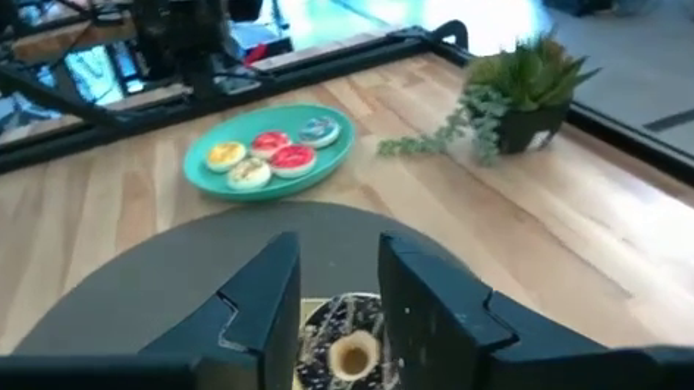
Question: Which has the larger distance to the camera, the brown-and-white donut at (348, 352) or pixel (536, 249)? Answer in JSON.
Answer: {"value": "pixel (536, 249)"}

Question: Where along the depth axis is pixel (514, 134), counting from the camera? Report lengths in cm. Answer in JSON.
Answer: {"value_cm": 47.2}

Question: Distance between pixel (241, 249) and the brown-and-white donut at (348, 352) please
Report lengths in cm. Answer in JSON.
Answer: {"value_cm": 18.2}

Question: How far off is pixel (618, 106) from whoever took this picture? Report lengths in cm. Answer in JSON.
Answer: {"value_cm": 228.9}

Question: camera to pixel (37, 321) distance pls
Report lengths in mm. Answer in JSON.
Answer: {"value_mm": 383}

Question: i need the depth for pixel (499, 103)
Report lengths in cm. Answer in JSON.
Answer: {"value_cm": 45.6}

